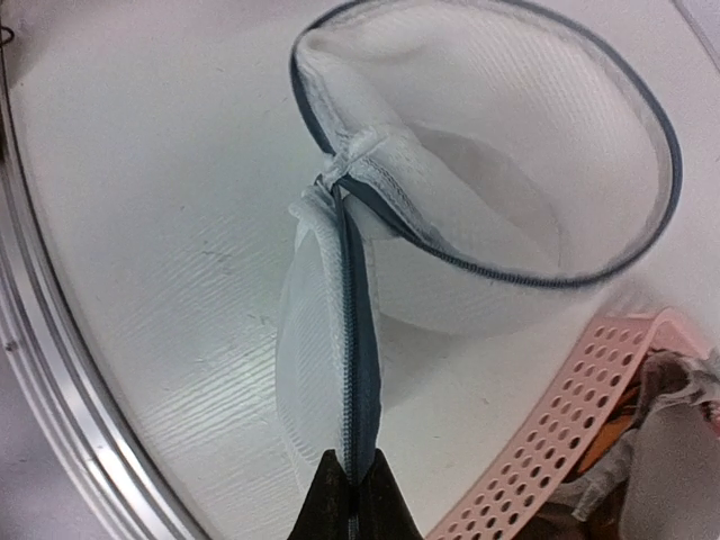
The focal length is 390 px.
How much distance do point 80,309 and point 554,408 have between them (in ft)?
1.21

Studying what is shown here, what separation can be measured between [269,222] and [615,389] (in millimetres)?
248

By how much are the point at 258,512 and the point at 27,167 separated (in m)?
0.37

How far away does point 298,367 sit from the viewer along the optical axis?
0.21m

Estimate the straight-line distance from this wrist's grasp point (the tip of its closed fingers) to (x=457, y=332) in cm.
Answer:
18.1

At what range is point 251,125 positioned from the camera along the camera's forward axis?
264 mm

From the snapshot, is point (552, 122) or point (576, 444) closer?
point (576, 444)

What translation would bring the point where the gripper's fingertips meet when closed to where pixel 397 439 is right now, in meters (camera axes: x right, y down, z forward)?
(0.032, 0.069, 0.165)

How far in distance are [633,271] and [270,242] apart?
0.942ft

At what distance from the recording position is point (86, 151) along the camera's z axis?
0.27 meters

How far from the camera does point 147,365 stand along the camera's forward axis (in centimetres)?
26.2

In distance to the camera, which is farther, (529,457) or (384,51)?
(384,51)

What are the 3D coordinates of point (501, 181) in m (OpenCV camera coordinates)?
(0.105, -0.064, 0.256)

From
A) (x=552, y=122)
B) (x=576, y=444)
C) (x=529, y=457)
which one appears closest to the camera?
(x=576, y=444)

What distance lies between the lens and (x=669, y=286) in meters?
0.26

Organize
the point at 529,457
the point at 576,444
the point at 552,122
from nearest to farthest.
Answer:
the point at 576,444 < the point at 529,457 < the point at 552,122

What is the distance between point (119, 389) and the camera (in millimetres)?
262

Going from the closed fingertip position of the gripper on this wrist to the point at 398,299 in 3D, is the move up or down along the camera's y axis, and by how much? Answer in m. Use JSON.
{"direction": "up", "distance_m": 0.033}

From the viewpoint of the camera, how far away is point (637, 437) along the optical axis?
19.0 centimetres

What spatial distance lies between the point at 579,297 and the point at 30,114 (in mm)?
522

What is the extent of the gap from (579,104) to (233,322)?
0.31m

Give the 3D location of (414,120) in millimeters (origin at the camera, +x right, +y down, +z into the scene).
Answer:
(43, -105, 254)

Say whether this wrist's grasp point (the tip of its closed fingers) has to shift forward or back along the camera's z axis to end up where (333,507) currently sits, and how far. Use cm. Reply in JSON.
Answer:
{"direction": "back", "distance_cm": 2.7}

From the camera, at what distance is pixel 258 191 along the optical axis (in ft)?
0.86

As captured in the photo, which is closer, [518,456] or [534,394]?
[518,456]

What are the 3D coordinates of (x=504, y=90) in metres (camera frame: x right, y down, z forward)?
(0.113, -0.135, 0.252)

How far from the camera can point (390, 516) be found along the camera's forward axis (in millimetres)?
63
